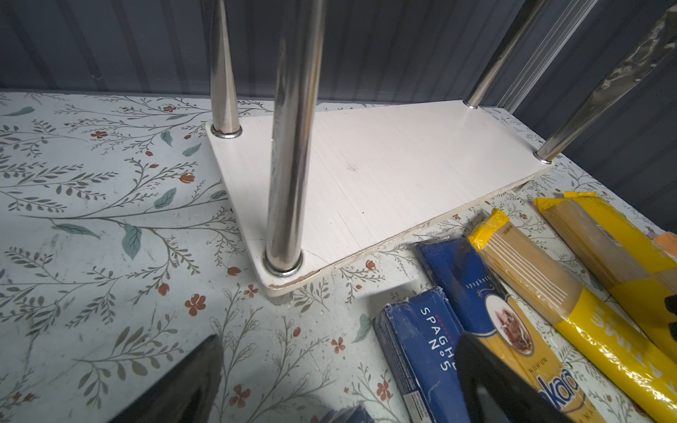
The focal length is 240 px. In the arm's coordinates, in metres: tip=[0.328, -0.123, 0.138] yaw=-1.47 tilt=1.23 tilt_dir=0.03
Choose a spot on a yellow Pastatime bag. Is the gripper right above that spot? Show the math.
Yellow Pastatime bag: at (548, 298)
Where the gripper would land: (304, 398)
Error right in the picture ≈ 0.270 m
Error up in the picture ≈ 0.088 m
Picture right, in the arm's axes = (cos(yaw), sin(yaw)) = (cos(-1.47), sin(-1.47)) = (0.101, -0.995)
Picture up, in the arm's axes = (-sin(yaw), cos(yaw)) = (0.995, 0.101)
Move = error right · picture right + error up · picture up = 0.270 · (0.101, -0.995) + 0.088 · (0.995, 0.101) = (0.115, -0.260) m
Target = tip + move = (0.328, -0.123) + (0.115, -0.260) = (0.443, -0.383) m
Length of the move = √(0.115² + (-0.260)²) = 0.284 m
Lined up (within 0.02 m)? 0.284 ≥ 0.02, so no
